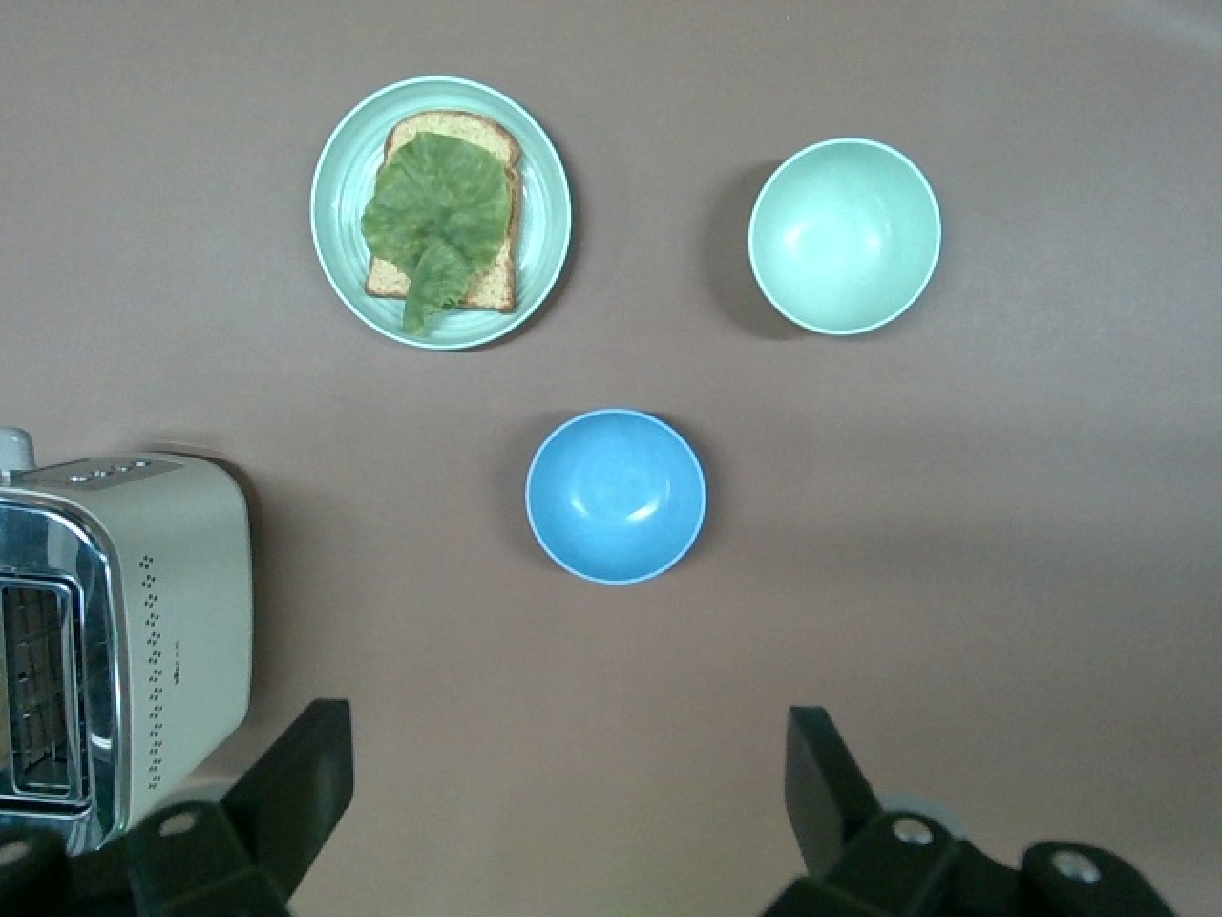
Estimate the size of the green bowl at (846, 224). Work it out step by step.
Actual size ≈ 13.5 cm
Opposite edges: (844, 138), (844, 333)
Size in pixels = 333 - 138 = 195 px
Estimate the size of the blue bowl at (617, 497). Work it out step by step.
Actual size ≈ 13.8 cm
Opposite edges: (526, 496), (705, 496)
Size in pixels = 705 - 526 = 179 px
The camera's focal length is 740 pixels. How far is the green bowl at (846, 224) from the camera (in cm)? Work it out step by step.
Distance = focal length × actual size / size in pixels = 740 × 13.5 / 195 = 51.2 cm
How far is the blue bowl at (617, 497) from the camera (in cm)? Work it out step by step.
Distance = focal length × actual size / size in pixels = 740 × 13.8 / 179 = 57.1 cm
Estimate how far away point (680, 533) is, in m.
0.576
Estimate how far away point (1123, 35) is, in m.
0.543
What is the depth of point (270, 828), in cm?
11.7
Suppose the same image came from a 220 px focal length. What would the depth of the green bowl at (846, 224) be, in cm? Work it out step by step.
Distance = focal length × actual size / size in pixels = 220 × 13.5 / 195 = 15.2 cm
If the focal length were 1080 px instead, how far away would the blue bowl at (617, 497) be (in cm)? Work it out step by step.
Distance = focal length × actual size / size in pixels = 1080 × 13.8 / 179 = 83.3 cm
